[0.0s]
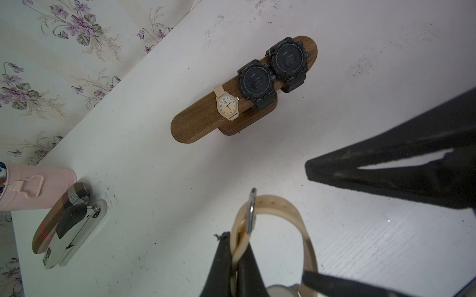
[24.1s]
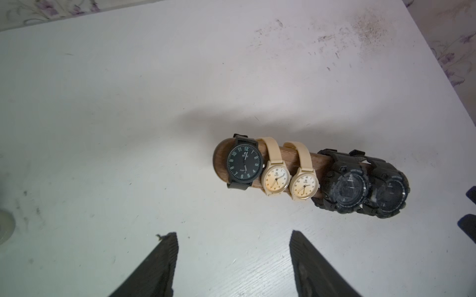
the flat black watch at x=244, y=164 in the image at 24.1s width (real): 0.04m
